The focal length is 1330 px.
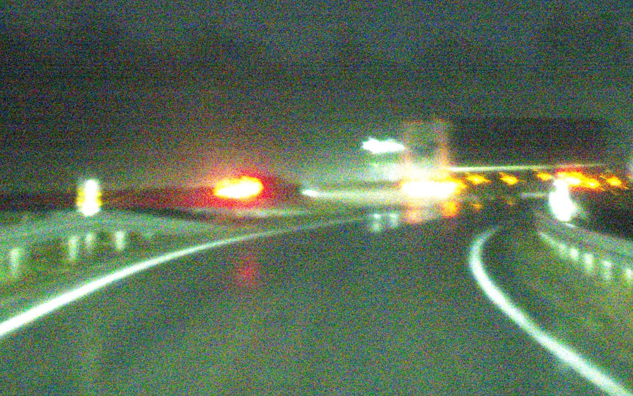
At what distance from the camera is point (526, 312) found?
1433 centimetres

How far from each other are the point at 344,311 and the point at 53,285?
445 cm

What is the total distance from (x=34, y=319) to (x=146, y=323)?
3.75 ft

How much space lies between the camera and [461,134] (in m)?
62.7

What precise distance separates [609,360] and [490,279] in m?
7.30

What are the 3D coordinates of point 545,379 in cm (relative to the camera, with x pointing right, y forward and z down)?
(167, 974, 131)

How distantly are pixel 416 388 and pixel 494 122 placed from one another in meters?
55.9

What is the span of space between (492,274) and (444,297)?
11.4 feet

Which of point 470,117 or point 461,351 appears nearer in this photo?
point 461,351

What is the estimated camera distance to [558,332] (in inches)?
492

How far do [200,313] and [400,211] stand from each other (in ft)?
163

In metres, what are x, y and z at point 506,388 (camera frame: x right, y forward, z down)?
(1.34, 9.47, 1.34)

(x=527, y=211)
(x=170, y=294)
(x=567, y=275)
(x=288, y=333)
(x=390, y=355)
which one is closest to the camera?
(x=390, y=355)

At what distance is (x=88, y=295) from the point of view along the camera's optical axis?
15.6 meters

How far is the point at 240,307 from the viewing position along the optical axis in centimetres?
1436

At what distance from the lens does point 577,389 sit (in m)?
9.38

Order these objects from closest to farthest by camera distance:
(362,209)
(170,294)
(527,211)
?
(170,294)
(527,211)
(362,209)

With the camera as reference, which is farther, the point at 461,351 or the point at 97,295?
the point at 97,295

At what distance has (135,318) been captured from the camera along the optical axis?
12897 mm

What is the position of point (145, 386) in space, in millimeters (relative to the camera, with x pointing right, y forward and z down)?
(-1180, 9220, 1290)

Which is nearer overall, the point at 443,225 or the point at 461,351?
the point at 461,351

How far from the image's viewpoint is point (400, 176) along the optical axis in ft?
207

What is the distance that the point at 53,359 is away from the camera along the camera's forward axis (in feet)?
34.5
